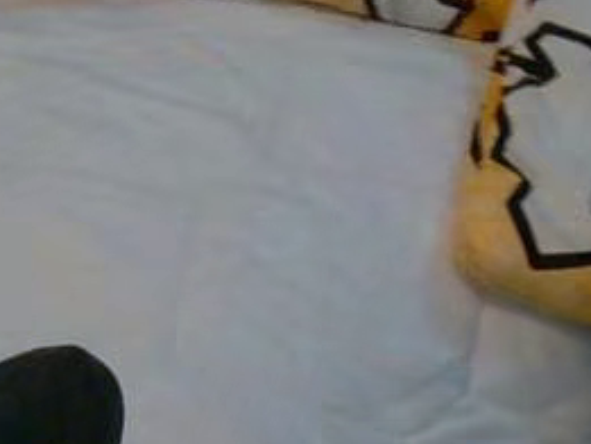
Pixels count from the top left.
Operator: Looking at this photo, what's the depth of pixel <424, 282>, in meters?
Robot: 0.346 m
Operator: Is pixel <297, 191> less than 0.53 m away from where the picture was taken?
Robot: yes
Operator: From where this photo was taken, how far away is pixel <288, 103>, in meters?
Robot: 0.414 m
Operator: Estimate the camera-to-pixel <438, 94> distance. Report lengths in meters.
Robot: 0.415 m
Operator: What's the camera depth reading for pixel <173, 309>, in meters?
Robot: 0.334 m
